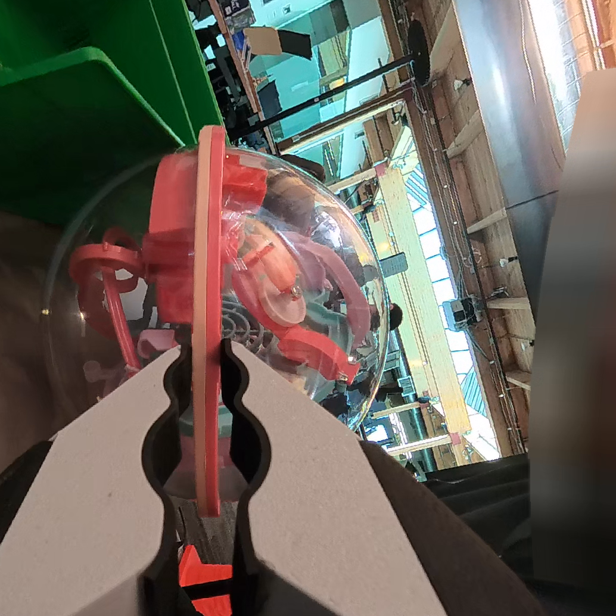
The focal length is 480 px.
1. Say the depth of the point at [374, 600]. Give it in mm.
63
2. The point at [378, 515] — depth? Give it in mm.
77
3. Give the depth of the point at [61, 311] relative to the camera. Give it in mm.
160
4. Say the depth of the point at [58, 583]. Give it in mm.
56
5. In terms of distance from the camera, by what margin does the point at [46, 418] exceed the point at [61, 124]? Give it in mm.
42
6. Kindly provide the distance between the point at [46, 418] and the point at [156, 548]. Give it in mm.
179
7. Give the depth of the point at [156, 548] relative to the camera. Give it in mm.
64
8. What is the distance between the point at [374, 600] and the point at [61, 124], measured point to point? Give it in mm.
174
